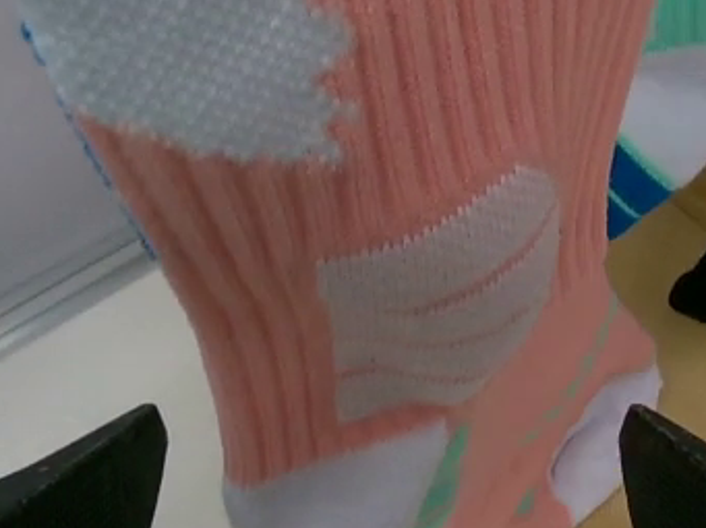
[request] In the camera image, which side of the hand is the mint sock at (696, 88) on: right or left?
[reply] Right.
[request] Is it true that advancing the gripper 23 cm would make its fingertips overshoot the mint sock at (696, 88)?
[reply] Yes.
